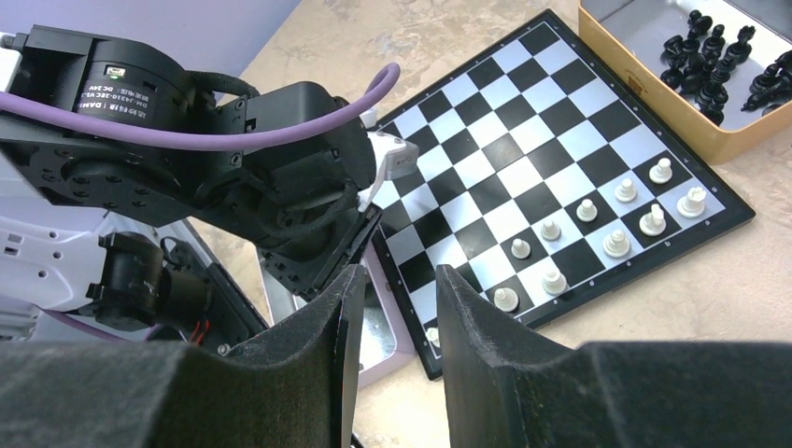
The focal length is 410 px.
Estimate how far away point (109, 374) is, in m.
0.032
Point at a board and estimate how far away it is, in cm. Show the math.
Location: (531, 128)
Endpoints: (378, 256), (652, 113)
Size in the image = sqrt((652 - 378)^2 + (256 - 113)^2) = 309 px
True size ≈ 27.9 cm
Depth = focal length * true size / size in the image = 410 * 27.9 / 309 = 37.0 cm
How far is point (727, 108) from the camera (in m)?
0.335
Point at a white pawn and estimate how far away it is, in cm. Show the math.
Location: (691, 204)
Endpoints: (682, 215), (706, 191)
Size in the image = sqrt((706 - 682)^2 + (215 - 191)^2) = 34 px
True size ≈ 2.5 cm
Depth = focal length * true size / size in the image = 410 * 2.5 / 34 = 30.1 cm
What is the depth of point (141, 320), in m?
0.404
